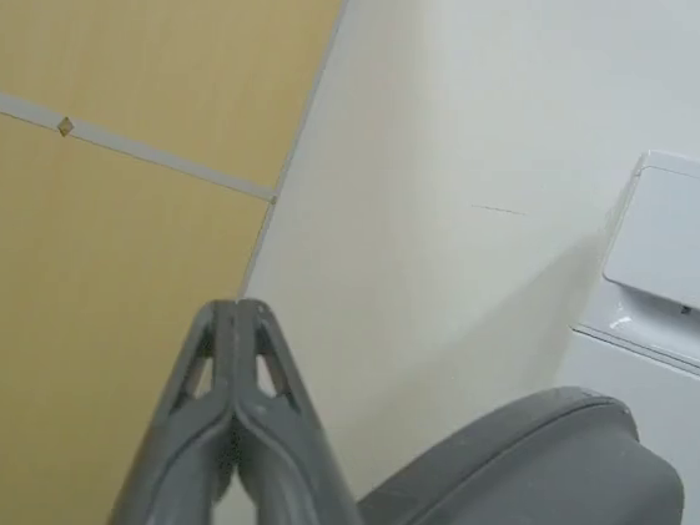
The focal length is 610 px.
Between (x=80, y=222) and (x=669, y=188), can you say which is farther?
(x=80, y=222)

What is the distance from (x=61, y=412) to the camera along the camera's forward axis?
0.799 metres

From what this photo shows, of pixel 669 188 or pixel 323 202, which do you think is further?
pixel 323 202

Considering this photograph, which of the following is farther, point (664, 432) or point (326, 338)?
point (326, 338)

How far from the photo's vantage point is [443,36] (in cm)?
107.5

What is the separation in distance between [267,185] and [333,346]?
310mm

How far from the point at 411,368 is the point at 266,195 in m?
0.396

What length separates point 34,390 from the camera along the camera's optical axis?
0.743 meters

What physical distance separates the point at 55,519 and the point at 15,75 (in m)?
0.664

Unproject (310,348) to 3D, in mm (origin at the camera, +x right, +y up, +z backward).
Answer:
(-75, -155, -1096)

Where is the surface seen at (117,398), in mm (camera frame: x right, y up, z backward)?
(-361, -213, -903)

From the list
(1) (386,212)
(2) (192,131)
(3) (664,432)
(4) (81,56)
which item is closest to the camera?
(3) (664,432)

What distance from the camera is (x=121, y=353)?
2.877 feet

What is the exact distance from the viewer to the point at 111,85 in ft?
2.244

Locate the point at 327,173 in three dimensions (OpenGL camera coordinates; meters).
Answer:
(-0.045, 0.160, -1.124)

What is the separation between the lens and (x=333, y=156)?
1.121 meters

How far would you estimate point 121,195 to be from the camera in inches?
30.50

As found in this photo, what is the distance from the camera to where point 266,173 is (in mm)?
1067

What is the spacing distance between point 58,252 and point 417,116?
25.38 inches

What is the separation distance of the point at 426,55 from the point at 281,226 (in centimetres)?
38.7

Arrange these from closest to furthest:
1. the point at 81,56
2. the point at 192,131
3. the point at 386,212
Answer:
the point at 81,56, the point at 192,131, the point at 386,212

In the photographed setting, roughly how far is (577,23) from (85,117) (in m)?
0.760

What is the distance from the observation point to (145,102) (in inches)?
29.25
